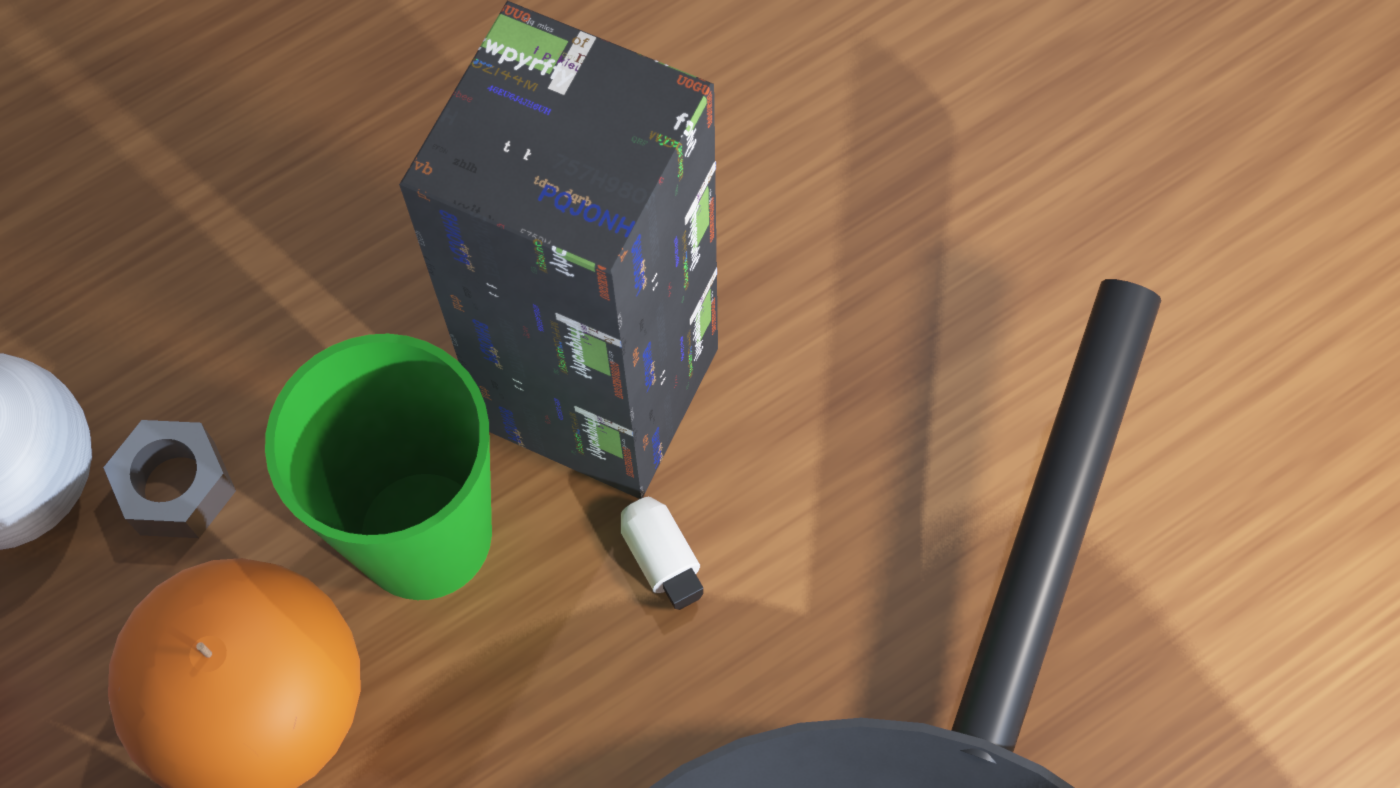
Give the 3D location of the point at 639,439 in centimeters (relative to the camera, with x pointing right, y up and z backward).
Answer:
(-2.1, -1.6, -68.9)

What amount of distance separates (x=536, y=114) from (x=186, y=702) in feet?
0.740

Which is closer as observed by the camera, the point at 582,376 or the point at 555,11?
the point at 582,376

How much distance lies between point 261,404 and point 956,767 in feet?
0.970

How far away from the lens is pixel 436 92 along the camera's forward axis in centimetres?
80.7

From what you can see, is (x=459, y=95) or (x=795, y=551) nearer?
(x=459, y=95)

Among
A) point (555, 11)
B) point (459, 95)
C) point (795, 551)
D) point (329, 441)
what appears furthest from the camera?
point (555, 11)

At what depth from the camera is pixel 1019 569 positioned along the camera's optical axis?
2.212 feet

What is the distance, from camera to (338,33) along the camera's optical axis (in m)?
0.818

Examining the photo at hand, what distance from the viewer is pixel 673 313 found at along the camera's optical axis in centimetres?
65.6

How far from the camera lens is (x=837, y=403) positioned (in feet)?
2.476

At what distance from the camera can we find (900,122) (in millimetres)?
799

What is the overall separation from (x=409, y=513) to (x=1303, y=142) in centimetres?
38.2

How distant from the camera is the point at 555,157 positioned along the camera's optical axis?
0.568 meters

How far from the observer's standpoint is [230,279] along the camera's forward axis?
777 mm

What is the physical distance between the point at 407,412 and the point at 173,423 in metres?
0.099

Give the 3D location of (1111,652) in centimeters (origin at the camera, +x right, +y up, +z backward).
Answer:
(14.9, -9.4, -71.8)

